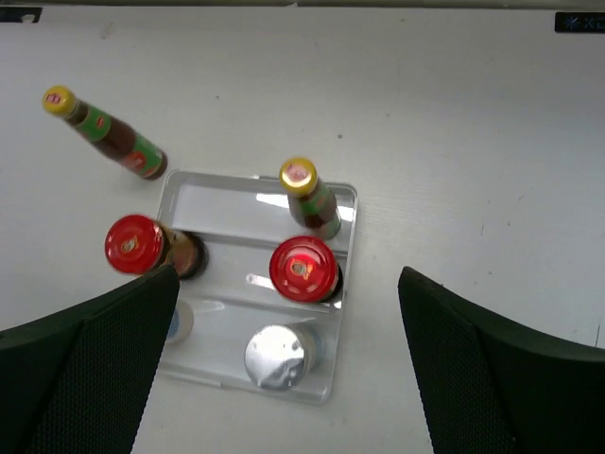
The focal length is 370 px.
the tray at <240, 217> left or right of hand: left
fingertips to the tray at <240, 217> along approach axis: 26.7 centimeters
distance, fingertips to the red-lidded jar at <305, 273>: 21.0 centimeters
jaw tip to the dark bottle at <118, 142> distance: 41.5 centimeters
